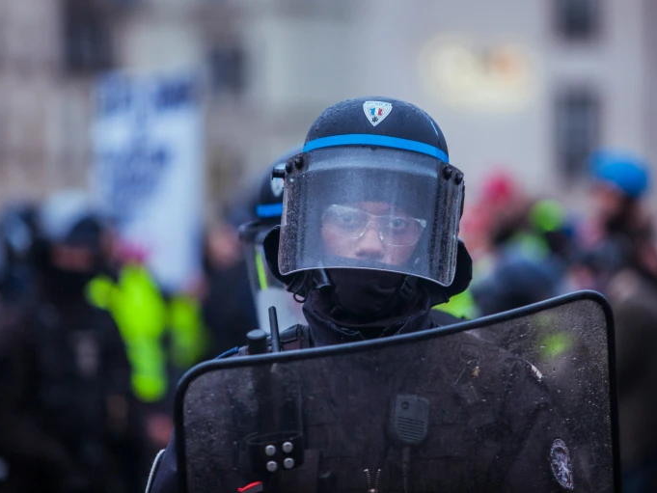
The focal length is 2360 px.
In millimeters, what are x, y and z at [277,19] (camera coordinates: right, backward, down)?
(-1515, -69807, -6719)

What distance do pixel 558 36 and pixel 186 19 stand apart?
46.5ft

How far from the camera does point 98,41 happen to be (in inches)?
2893

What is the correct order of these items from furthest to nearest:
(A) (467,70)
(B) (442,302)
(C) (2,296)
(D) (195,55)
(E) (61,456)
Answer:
(D) (195,55) > (A) (467,70) > (C) (2,296) > (E) (61,456) > (B) (442,302)

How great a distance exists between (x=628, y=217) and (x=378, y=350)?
25.4ft

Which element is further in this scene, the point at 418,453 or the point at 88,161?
the point at 88,161

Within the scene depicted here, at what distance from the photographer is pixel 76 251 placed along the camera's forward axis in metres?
12.2

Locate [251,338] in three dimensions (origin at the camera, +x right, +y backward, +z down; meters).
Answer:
(-0.15, -4.55, 0.18)

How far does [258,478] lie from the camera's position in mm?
4093

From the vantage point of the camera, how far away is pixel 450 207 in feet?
16.4

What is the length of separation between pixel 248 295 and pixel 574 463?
9.34 m

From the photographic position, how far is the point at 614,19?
6084 centimetres

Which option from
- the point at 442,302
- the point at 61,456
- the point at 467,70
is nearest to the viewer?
the point at 442,302

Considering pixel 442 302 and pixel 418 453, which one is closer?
pixel 418 453

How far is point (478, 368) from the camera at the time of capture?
169 inches

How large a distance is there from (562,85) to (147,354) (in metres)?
46.2

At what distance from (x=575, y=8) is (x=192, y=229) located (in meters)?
45.1

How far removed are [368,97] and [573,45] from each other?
5660 centimetres

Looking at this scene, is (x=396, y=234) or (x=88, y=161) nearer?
(x=396, y=234)

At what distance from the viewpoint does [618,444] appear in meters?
4.53

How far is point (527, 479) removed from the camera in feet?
14.1

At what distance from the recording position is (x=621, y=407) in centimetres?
1091

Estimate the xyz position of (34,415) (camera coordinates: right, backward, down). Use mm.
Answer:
(-1381, -11049, 792)
